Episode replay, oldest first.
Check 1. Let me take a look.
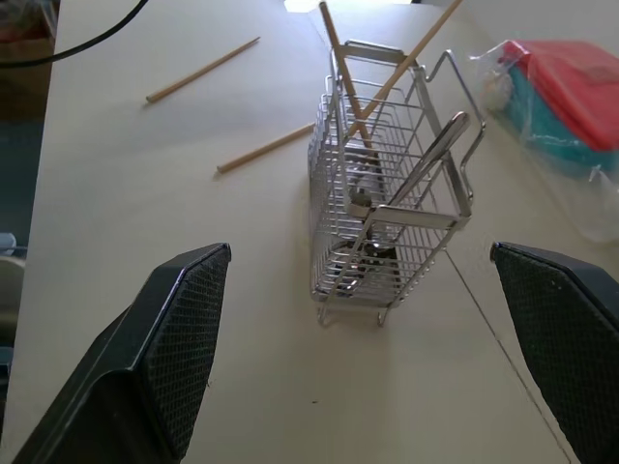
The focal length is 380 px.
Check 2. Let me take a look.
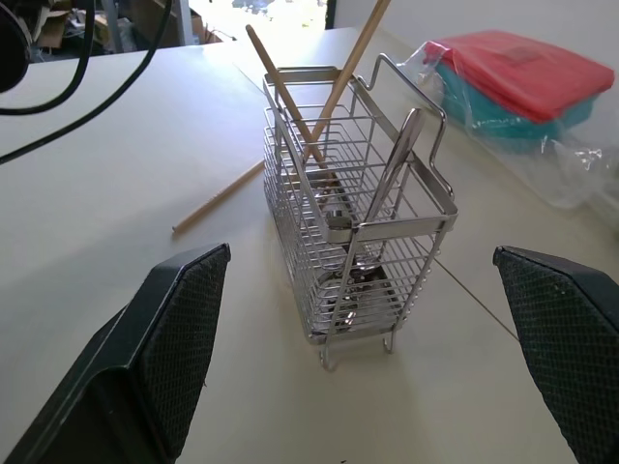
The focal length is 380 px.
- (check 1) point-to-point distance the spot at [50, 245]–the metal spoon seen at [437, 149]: 327 millimeters
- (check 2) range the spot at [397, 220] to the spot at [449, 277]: 186 millimeters
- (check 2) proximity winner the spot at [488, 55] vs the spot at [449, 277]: the spot at [449, 277]
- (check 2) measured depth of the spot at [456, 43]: 615 millimeters
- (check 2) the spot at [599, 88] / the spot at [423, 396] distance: 549 millimeters
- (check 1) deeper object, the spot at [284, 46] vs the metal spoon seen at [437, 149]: the spot at [284, 46]
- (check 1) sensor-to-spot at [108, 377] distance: 55 millimeters
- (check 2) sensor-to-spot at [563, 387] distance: 73 millimeters
